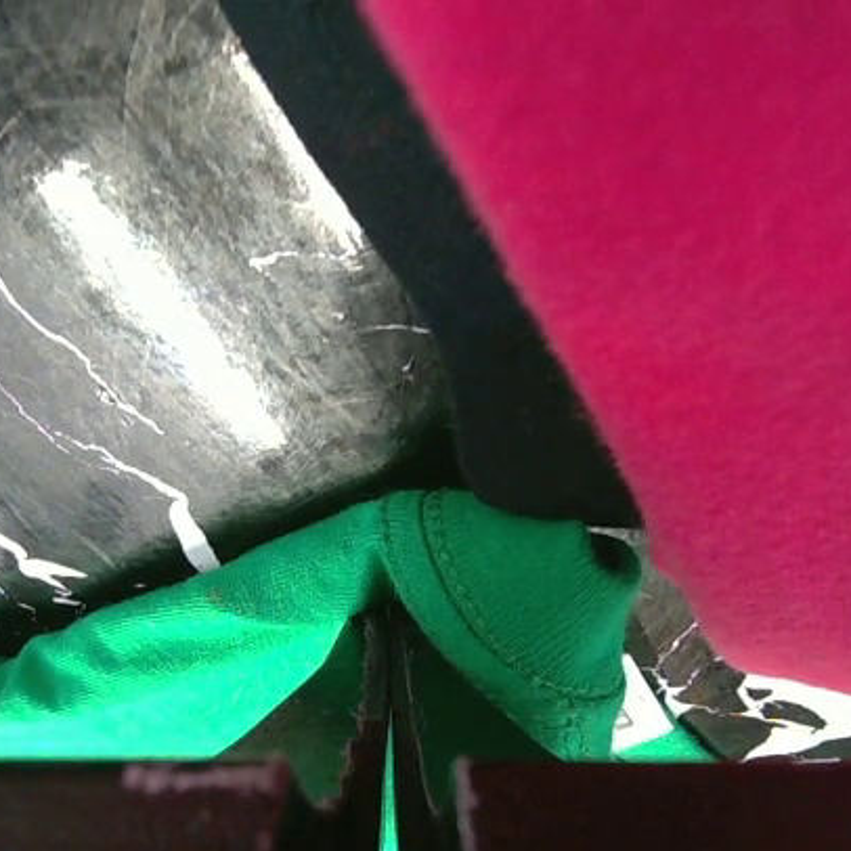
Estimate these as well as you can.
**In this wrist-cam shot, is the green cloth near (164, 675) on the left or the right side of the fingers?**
left

